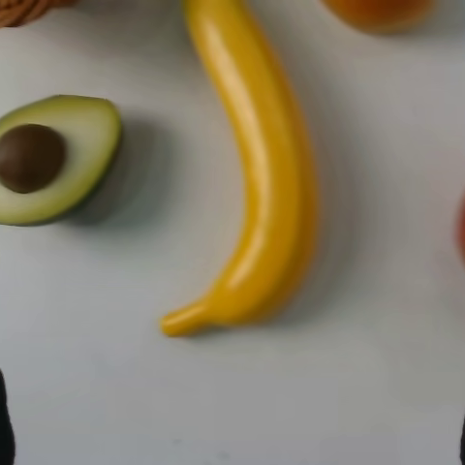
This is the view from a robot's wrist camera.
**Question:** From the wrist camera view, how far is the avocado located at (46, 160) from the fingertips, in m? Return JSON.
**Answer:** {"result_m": 0.209}

